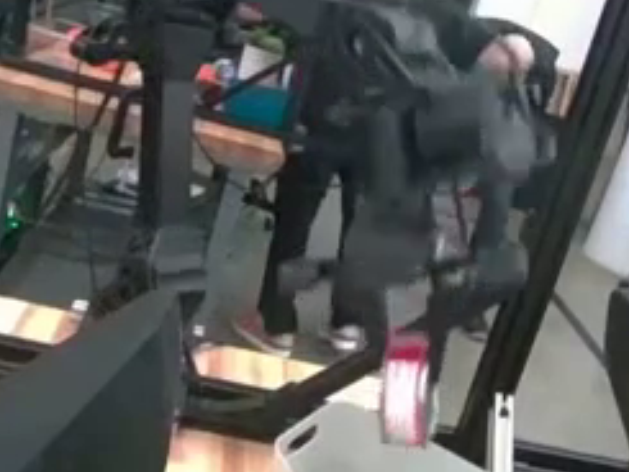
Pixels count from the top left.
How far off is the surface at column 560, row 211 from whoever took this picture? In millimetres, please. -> 785 mm
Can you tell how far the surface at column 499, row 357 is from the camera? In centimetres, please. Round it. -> 84 cm
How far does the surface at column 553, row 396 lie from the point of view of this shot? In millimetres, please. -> 3041 mm
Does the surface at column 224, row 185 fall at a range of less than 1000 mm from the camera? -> no
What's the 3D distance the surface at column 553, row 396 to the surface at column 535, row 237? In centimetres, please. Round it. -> 241 cm
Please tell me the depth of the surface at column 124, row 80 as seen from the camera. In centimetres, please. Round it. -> 200 cm
